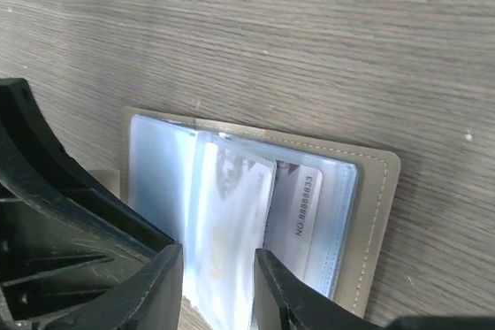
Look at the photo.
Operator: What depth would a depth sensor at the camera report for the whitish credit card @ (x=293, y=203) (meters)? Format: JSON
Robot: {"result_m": 0.166}
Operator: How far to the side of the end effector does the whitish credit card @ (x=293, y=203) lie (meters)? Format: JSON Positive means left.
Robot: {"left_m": -0.034}
